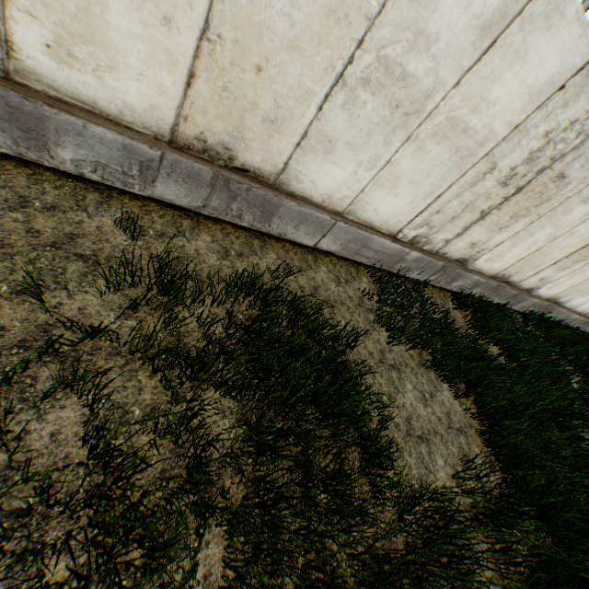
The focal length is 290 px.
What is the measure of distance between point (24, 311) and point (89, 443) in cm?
117

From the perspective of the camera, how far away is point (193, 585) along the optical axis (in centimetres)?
179

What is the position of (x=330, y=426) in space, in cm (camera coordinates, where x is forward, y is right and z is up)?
(315, 39, -141)

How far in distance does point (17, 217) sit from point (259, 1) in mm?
2757

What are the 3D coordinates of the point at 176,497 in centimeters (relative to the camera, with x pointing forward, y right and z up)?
(200, -80, -138)

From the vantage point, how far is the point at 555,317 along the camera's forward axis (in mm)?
10742

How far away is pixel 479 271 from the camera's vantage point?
6.69m

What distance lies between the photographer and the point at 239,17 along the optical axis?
235cm

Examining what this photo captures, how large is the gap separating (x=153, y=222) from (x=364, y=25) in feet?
9.43

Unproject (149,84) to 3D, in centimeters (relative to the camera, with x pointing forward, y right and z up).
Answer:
(259, -127, 185)

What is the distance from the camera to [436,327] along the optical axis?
5.54m

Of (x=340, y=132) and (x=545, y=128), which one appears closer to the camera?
(x=340, y=132)

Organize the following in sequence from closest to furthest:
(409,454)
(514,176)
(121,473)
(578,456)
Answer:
(121,473), (409,454), (514,176), (578,456)

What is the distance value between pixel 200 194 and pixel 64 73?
4.90 feet

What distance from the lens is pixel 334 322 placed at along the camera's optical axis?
429 centimetres

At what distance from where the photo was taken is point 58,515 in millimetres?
1803

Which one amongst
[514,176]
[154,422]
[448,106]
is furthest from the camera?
[514,176]

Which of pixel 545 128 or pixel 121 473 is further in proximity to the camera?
pixel 545 128

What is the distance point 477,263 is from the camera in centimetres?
639

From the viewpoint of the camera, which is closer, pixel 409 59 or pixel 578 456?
pixel 409 59

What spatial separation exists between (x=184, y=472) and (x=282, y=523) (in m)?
0.93

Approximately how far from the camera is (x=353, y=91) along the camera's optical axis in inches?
117

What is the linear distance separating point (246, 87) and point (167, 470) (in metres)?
3.35
